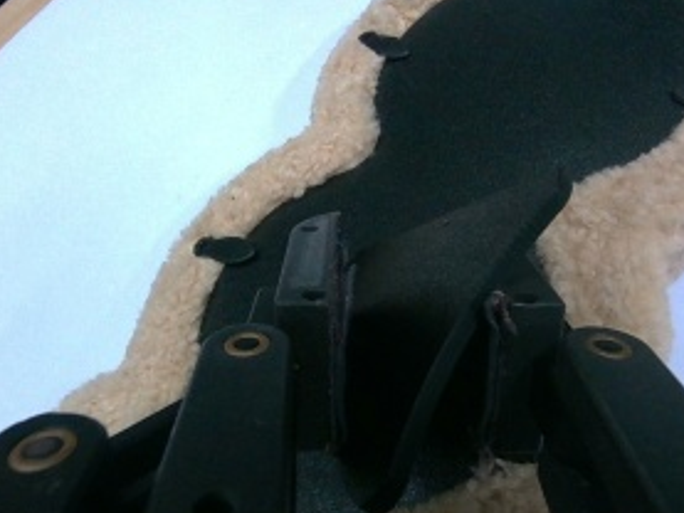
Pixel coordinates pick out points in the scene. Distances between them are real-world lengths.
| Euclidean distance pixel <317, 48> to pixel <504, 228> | 17.0 cm. |
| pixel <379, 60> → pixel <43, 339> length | 15.4 cm. |
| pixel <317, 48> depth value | 22.4 cm. |
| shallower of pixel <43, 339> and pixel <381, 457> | Pixel <381, 457>. |
